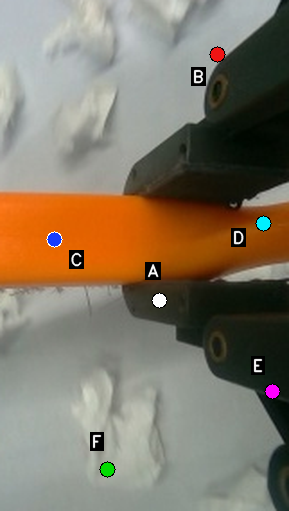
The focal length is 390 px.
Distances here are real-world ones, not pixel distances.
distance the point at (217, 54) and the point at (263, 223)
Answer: 14.7 centimetres
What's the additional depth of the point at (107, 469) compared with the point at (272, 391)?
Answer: 15.6 centimetres
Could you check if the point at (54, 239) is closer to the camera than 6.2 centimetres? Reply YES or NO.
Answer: NO
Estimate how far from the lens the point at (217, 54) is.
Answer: 20.9 centimetres
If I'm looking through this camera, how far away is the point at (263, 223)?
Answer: 9.7 centimetres
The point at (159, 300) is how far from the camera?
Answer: 8.8 centimetres
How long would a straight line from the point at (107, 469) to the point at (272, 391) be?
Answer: 19.0 centimetres
